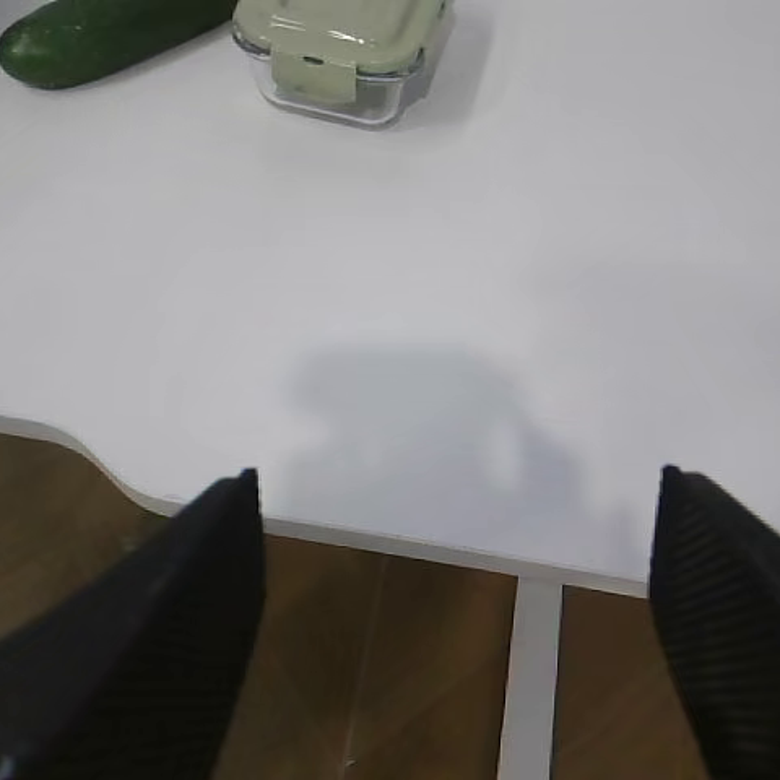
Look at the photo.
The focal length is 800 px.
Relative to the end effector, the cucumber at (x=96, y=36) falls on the left.
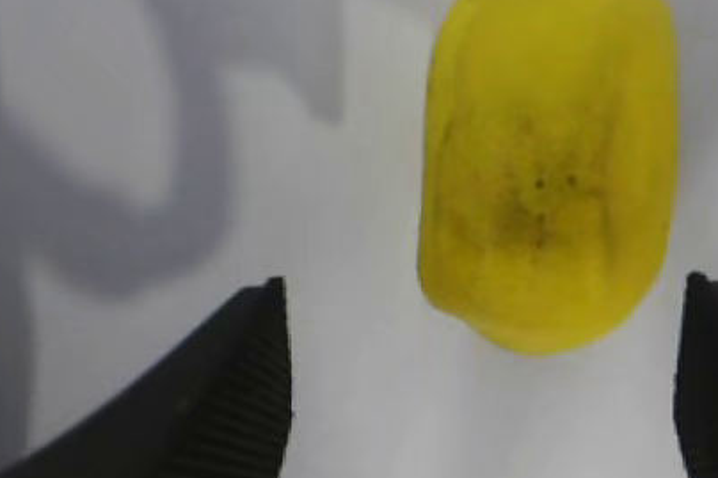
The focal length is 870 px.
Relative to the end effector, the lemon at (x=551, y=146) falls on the right.
